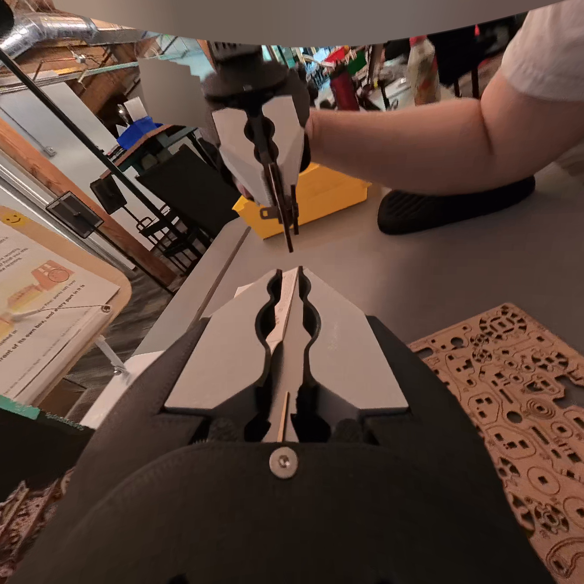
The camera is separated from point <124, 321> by one hundred nineteen inches.
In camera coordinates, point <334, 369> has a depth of three inches.
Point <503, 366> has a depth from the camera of seven inches.
